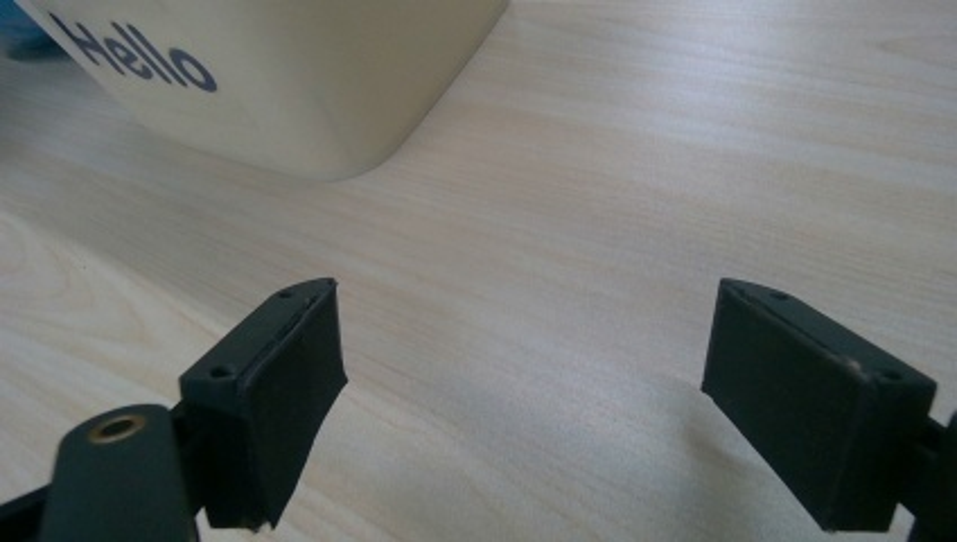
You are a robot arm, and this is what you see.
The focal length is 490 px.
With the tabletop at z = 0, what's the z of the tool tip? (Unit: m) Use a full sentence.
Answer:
The tool tip's height over the tabletop is 0.021 m.
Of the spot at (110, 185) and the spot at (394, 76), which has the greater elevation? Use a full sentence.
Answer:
Of the spot at (110, 185) and the spot at (394, 76), the spot at (394, 76) is higher.
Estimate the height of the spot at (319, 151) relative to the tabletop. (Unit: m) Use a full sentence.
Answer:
Relative to the tabletop, the height of the spot at (319, 151) is 0.017 m.
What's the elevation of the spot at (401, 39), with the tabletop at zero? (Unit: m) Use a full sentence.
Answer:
Measured up from the tabletop, the spot at (401, 39) is at 0.033 m.
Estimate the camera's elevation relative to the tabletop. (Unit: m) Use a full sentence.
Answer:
The camera is 0.119 m above the tabletop.
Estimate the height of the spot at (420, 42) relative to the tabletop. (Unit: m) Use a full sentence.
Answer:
Relative to the tabletop, the height of the spot at (420, 42) is 0.026 m.
